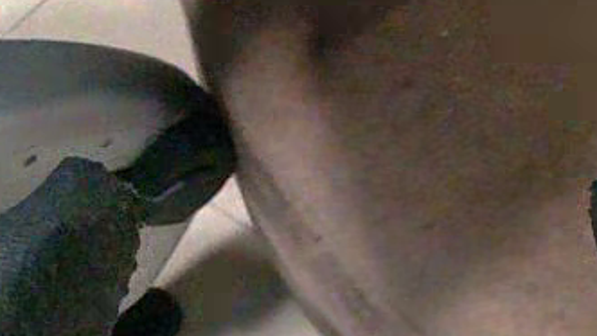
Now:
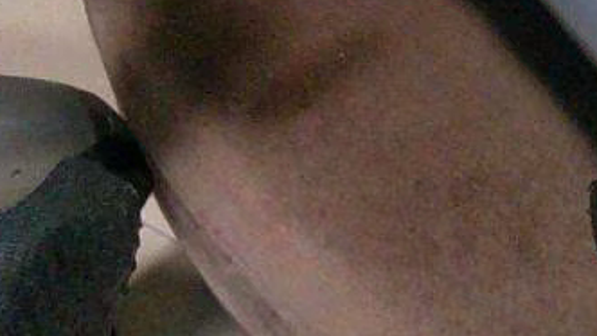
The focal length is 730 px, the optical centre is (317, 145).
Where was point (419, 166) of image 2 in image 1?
[523, 151]
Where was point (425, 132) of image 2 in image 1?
[529, 116]
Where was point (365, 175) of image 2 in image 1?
[466, 158]
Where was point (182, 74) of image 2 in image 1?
[277, 49]
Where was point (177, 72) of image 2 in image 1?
[272, 47]
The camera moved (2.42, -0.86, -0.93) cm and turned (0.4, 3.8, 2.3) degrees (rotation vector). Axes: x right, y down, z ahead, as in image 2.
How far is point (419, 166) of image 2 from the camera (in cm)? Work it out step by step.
In image 1: (523, 151)
Lens distortion: small
Without the rotation = (523, 151) rotated by (-0.4, -3.8, -2.3) degrees = (472, 149)
Parallax in x = 472 - 419 = 53 px
Pixels from centre = 472 - 317 = 155 px
Depth = (focal length * move right - pixels from centre * move ahead) / parallax = (730 * 2.42 - 155 * (-0.93)) / 53 = (1766.6 - (-144.15)) / 53 = 1910.75 / 53 = 36.1 cm
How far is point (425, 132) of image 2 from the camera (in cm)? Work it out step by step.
In image 1: (529, 116)
Lens distortion: small
Without the rotation = (529, 116) rotated by (-0.4, -3.8, -2.3) degrees = (476, 114)
Parallax in x = 476 - 425 = 51 px
Pixels from centre = 476 - 317 = 159 px
Depth = (focal length * move right - pixels from centre * move ahead) / parallax = (730 * 2.42 - 159 * (-0.93)) / 51 = (1766.6 - (-147.87)) / 51 = 1914.47 / 51 = 37.5 cm
